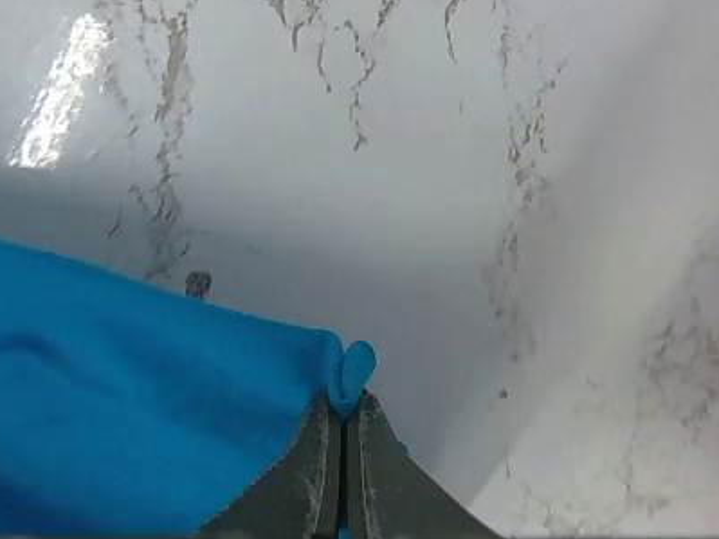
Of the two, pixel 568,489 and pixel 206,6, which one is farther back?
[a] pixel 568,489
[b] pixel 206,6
a

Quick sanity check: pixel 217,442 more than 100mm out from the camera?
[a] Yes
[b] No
a

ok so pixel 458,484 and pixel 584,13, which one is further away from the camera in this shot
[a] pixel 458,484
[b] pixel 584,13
a

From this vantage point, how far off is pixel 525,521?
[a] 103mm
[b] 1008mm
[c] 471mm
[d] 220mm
d

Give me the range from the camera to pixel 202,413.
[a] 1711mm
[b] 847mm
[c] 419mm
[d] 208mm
d

